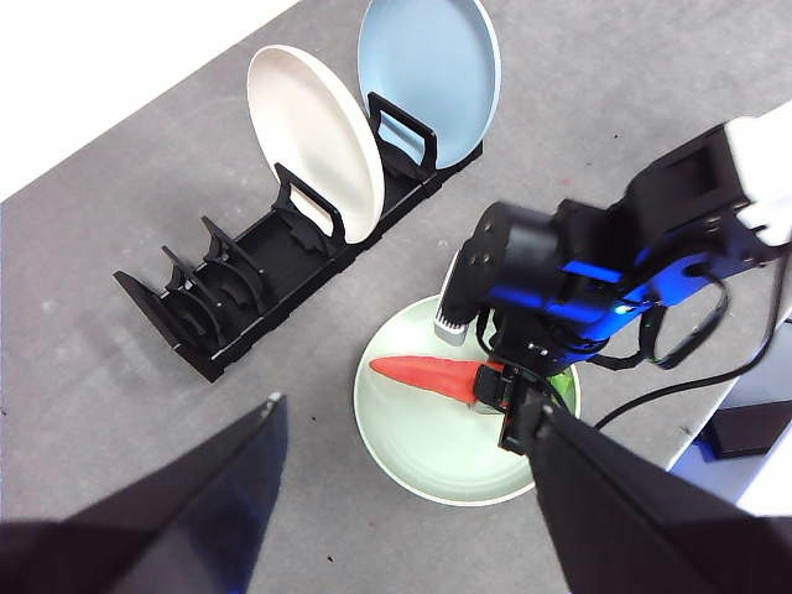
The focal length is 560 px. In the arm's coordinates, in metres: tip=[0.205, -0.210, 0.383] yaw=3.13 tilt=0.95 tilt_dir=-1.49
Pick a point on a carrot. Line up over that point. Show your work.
Carrot: at (415, 373)
Going straight down, the gripper lands: below the picture
Offset right in the picture ≈ -0.035 m
Offset up in the picture ≈ 0.177 m
Picture right, in the arm's axes = (cos(yaw), sin(yaw)) = (cos(3.13), sin(3.13)) = (-1.000, 0.012)
Picture up, in the arm's axes = (-sin(yaw), cos(yaw)) = (-0.012, -1.000)
Move = offset right · picture right + offset up · picture up = -0.035 · (-1.000, 0.012) + 0.177 · (-0.012, -1.000) = (0.033, -0.177) m
Target = tip + move = (0.205, -0.210) + (0.033, -0.177) = (0.238, -0.387) m
Distance to move = √(0.033² + (-0.177)²) = 0.180 m
Already lined up (within 0.02 m)? 0.180 ≥ 0.02, so no
